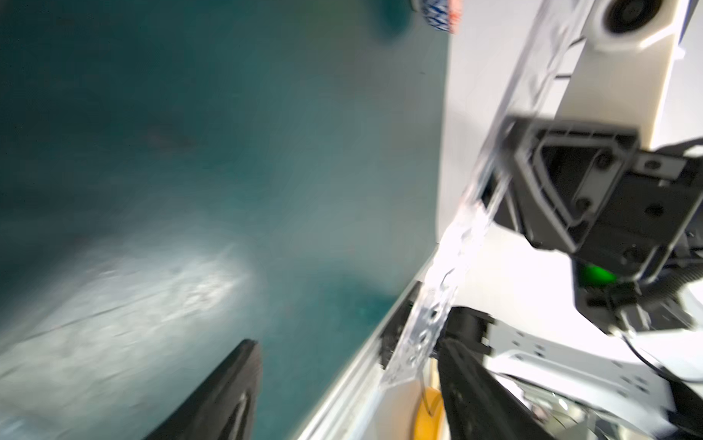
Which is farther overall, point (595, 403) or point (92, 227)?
point (595, 403)

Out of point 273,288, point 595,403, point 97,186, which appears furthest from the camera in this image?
point 595,403

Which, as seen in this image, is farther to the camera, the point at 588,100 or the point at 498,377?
the point at 498,377

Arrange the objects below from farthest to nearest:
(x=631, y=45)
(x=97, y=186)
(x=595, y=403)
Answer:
(x=595, y=403), (x=631, y=45), (x=97, y=186)

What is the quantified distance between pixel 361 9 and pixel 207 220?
0.244m

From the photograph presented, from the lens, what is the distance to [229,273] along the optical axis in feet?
0.543

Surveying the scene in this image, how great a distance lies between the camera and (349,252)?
29.7cm

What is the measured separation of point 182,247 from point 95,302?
3.9 cm

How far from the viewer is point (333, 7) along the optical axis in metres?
0.217

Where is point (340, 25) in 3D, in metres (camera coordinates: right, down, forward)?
(-0.010, -0.166, 0.229)

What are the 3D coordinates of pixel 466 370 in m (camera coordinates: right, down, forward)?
(0.035, 0.042, 0.078)

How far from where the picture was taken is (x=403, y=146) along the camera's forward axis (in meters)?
0.401

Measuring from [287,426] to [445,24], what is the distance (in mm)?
479

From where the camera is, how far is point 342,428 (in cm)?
33.7

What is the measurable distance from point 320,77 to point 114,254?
18.0cm

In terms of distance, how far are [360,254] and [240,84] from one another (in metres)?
0.219

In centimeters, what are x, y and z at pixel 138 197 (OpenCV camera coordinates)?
(-9.9, -1.0, 11.9)

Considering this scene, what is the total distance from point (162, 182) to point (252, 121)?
0.211 ft

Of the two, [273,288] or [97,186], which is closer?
[97,186]

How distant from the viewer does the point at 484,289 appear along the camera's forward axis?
0.743 metres

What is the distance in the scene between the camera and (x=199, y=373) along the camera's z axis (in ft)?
0.517

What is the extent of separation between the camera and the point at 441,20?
0.340m

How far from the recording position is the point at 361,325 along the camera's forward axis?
1.156 ft
